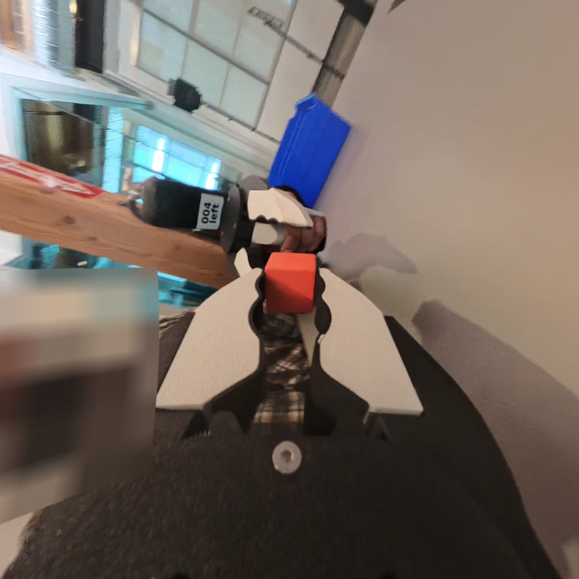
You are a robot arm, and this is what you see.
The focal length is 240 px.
(1) What distance is pixel (233, 126) from the camera at, in cm? No need to be exact. Just the number.
Solution: 435
(2) What distance is pixel (180, 197) from the camera at, in cm? No need to be exact. Just the number.
Solution: 24
(3) What distance is pixel (39, 186) from the camera at, in cm? No need to be exact. Just the number.
Solution: 71
(4) What distance is pixel (565, 385) from the camera at, in cm? No need to be exact. Just the number.
Solution: 14
